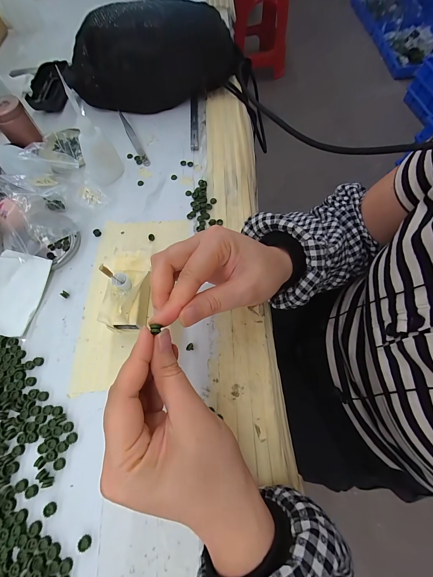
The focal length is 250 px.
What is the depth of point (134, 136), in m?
0.377
